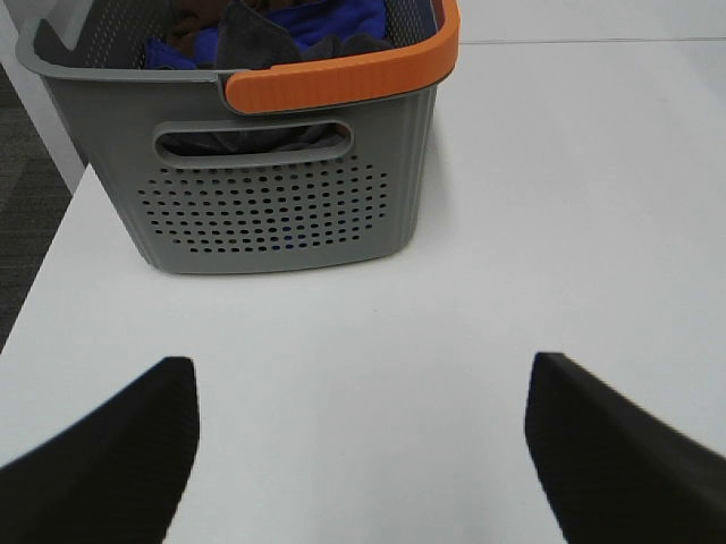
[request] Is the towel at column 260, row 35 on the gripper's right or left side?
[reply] Left, as far as I can tell.
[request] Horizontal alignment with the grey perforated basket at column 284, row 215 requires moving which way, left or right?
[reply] That's left.
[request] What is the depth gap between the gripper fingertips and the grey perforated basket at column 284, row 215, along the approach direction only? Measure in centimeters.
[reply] 28.0 centimeters in the pointing direction.
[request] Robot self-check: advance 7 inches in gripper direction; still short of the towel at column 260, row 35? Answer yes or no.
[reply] yes
